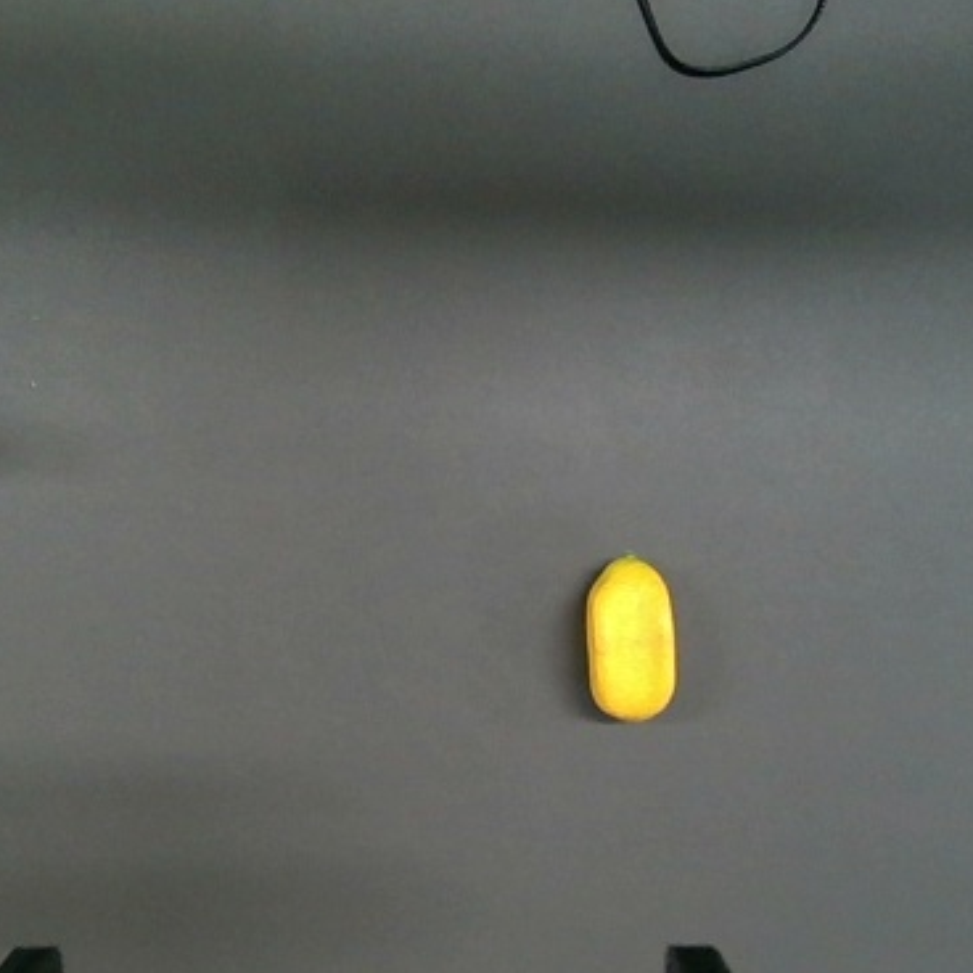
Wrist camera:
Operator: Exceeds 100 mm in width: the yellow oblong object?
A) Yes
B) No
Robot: B
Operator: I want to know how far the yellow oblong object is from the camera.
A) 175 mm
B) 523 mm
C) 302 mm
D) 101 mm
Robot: B
